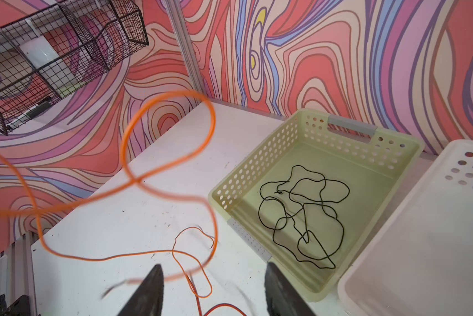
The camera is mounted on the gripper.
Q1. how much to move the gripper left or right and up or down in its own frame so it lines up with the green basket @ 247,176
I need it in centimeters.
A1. 7.9cm to the right / 10.5cm down

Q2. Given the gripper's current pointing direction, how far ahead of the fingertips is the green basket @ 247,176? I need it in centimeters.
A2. 27.8cm

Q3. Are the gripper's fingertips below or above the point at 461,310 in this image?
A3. above

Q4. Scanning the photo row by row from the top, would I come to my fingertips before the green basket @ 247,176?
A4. no

